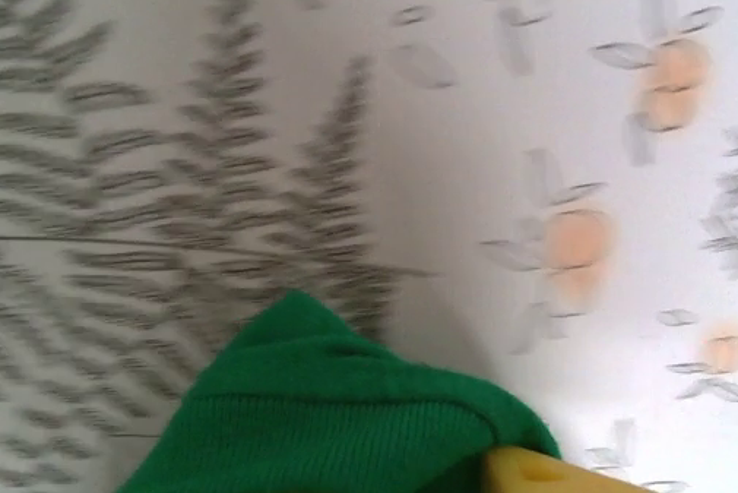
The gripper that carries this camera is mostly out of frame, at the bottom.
Question: What two moves in the plane normal to the approach direction would put the TCP in line with the green cloth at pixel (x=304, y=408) (centimeters)? Return JSON. Use signs: + is left and down.
Answer: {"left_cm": 1.6, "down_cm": -2.0}

Question: How far does the green cloth lie from the point of view of this shot (centimeters)? Return JSON.
Answer: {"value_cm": 7.7}

